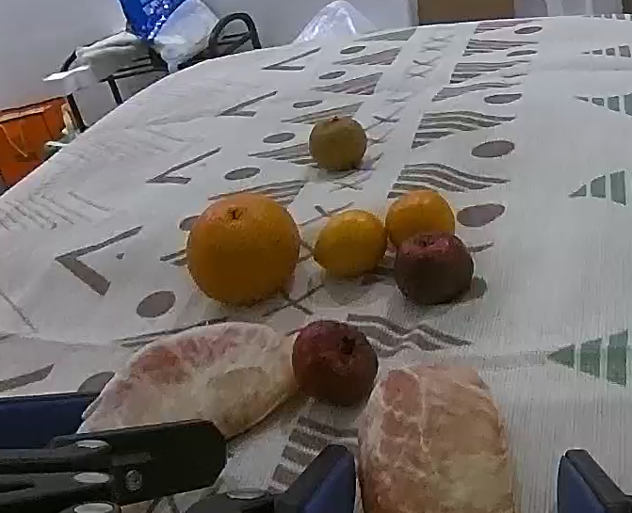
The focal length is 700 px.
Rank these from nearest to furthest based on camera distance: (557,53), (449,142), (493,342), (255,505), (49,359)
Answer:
(255,505) → (493,342) → (49,359) → (449,142) → (557,53)

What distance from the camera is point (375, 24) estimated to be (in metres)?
1.752

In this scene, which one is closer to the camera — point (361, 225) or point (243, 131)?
point (361, 225)

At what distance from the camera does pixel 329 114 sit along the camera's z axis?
39.6 cm

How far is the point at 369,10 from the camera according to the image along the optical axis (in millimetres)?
1743

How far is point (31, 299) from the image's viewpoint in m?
0.307

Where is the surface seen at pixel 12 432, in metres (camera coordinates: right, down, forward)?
(-0.089, 0.048, 0.185)

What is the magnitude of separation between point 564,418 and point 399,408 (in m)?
0.055

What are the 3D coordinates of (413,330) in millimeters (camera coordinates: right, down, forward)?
(31, 23, 219)

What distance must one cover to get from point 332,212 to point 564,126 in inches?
4.33

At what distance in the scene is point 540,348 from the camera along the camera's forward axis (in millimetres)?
195

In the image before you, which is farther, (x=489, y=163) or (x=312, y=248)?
(x=489, y=163)

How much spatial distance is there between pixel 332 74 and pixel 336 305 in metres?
0.251

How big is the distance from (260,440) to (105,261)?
0.143 metres

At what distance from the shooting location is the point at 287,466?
7.44 inches

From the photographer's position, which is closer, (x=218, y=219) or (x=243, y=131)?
(x=218, y=219)

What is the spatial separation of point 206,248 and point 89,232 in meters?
0.121

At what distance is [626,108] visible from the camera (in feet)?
0.979

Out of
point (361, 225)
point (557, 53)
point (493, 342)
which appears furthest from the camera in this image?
point (557, 53)

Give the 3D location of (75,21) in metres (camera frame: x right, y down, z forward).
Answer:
(-0.818, -0.770, 2.148)

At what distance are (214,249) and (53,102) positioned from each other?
2271 millimetres

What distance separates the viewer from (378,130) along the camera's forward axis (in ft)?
1.139

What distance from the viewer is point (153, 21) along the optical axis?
1.813 metres
